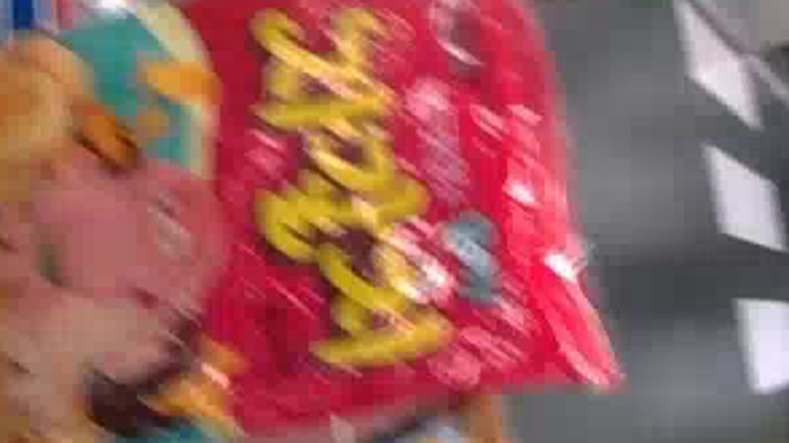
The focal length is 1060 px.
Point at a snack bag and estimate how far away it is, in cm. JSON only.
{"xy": [253, 216], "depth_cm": 35.4}
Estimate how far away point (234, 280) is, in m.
0.352
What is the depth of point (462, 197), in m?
0.364
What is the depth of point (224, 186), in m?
0.356
